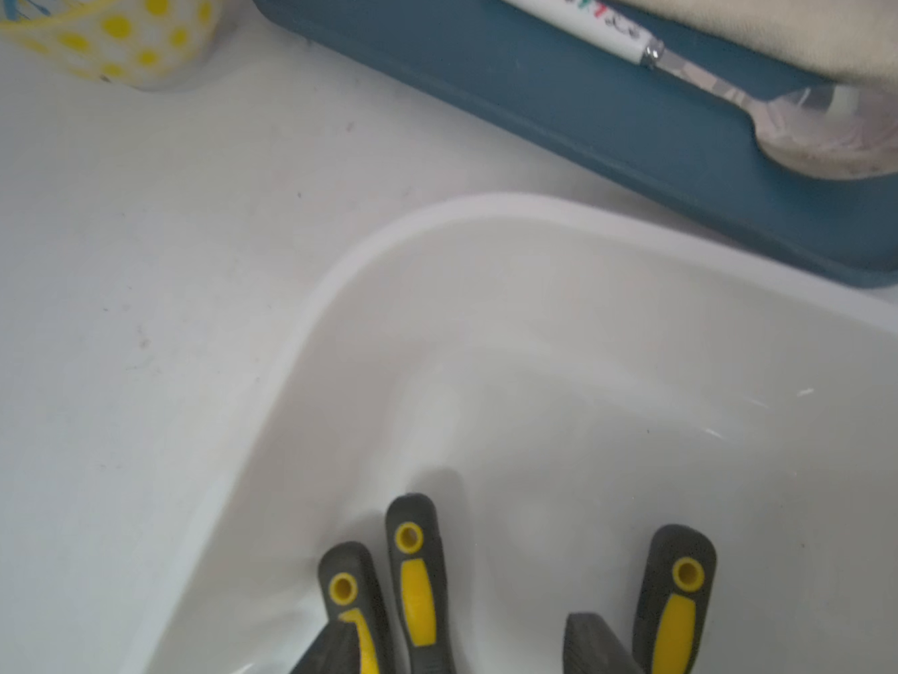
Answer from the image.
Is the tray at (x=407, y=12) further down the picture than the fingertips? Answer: no
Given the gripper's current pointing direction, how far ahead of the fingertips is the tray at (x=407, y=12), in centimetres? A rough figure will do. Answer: approx. 17 centimetres
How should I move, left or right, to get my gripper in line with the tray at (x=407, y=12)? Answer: left
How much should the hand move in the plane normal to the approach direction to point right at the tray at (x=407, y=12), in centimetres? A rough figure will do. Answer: left: 1 centimetre; up: 13 centimetres
